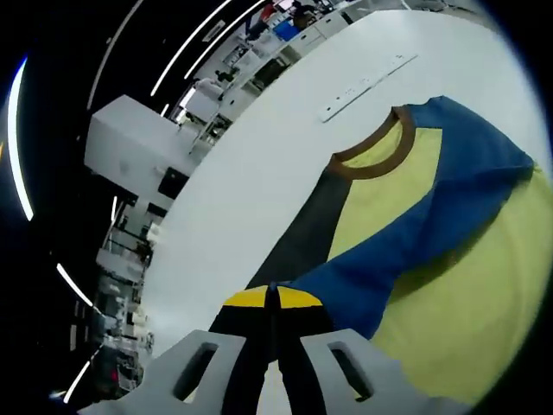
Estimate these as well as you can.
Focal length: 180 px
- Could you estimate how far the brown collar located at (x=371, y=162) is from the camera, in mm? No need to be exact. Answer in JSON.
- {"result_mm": 199}
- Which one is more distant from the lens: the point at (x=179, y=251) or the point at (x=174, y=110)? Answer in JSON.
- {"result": "point at (x=174, y=110)"}
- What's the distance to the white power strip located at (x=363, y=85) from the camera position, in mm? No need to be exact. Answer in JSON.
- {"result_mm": 269}
